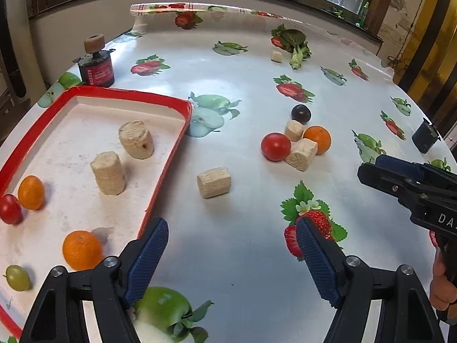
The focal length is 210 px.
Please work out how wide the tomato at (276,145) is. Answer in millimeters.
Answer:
The breadth of the tomato at (276,145) is about 34 millimeters.
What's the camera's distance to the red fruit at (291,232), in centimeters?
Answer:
The red fruit at (291,232) is at a depth of 18.2 centimeters.
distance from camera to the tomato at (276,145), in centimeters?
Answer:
The distance between the lens and the tomato at (276,145) is 21.5 centimeters.
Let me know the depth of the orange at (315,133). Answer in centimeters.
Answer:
From the lens, the orange at (315,133) is about 23.4 centimeters away.
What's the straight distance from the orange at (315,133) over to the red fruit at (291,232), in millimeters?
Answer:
A string stretched from the orange at (315,133) to the red fruit at (291,232) would measure 124 millimeters.
